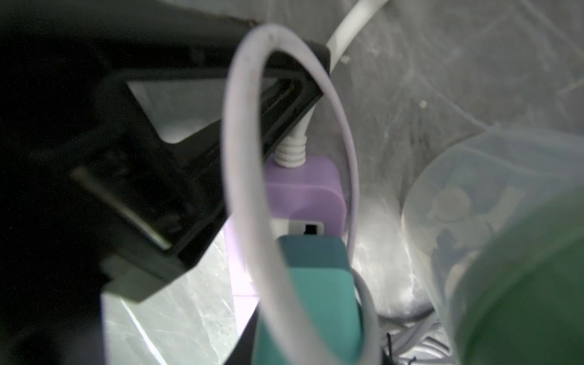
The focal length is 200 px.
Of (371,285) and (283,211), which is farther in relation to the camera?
(371,285)

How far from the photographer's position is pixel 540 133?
10.1 centimetres

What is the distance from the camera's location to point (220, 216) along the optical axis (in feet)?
0.228

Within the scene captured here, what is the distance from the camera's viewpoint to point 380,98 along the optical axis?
0.322ft

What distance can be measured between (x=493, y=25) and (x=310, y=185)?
0.325ft

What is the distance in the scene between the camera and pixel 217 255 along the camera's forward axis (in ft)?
0.463

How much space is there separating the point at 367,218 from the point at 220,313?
0.137 metres

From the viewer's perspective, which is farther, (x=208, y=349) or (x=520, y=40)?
(x=208, y=349)

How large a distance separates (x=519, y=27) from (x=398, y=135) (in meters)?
0.060

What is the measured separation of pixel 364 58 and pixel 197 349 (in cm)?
24.7

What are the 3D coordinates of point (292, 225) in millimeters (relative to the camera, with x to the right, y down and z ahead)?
(-4, 19, 89)

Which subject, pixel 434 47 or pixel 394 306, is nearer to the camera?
pixel 434 47

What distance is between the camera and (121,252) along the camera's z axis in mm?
54

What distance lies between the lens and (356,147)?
0.107 m

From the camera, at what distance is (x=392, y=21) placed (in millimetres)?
86

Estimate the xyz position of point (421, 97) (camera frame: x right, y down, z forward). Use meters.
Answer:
(0.057, -0.036, 0.097)

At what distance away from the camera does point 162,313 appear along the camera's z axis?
0.165 meters
